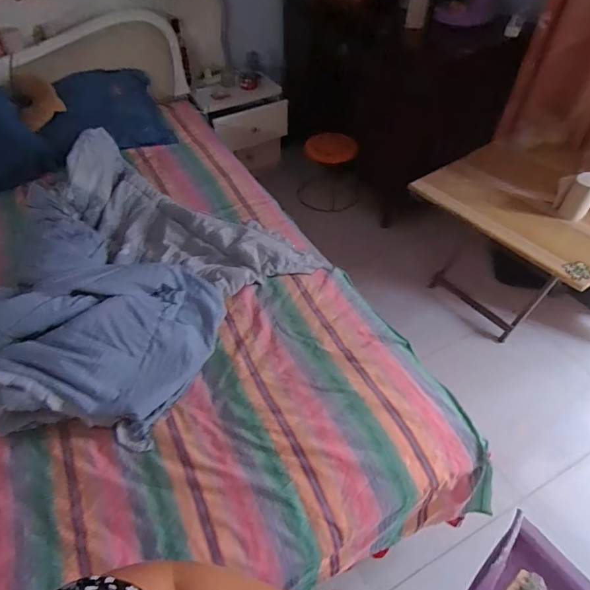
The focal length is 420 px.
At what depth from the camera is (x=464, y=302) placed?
6.223ft

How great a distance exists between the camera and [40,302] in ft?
3.328

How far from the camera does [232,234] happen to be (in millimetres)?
1387

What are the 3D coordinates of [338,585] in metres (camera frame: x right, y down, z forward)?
(0.128, 0.858, 1.159)

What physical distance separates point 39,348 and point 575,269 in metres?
1.520

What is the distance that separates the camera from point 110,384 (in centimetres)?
98.4

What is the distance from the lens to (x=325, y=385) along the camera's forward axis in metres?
1.057

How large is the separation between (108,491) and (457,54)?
7.221 feet

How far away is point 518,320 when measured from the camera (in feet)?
5.797

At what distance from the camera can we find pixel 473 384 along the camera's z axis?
1890mm

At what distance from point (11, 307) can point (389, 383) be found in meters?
0.960

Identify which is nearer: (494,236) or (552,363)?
(494,236)

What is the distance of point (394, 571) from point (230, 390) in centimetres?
77.4

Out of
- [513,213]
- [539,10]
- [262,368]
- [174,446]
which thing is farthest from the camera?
[539,10]

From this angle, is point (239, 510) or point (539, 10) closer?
point (239, 510)

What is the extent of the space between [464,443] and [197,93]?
1.997 meters

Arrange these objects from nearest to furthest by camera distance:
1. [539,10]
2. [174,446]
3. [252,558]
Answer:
[252,558], [174,446], [539,10]

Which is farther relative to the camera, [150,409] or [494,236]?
[494,236]

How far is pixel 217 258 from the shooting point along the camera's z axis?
4.479 ft

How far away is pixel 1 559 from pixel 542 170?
201.2 centimetres

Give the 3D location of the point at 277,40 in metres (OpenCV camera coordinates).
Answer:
(-0.106, -1.429, 2.515)

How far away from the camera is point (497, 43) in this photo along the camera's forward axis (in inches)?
75.29

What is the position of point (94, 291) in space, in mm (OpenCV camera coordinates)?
(-513, -8, 1046)
